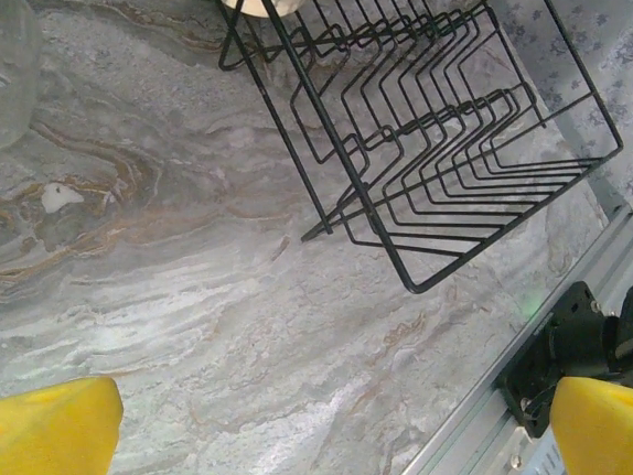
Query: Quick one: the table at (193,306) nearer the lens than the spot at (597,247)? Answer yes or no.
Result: Yes
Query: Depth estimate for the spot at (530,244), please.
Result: Roughly 48.4 centimetres from the viewpoint.
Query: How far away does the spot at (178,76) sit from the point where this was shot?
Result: About 32.7 centimetres.
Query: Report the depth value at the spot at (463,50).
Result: 50.3 centimetres from the camera.
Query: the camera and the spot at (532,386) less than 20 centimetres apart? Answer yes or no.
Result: No
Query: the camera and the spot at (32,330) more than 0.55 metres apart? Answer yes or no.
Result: No
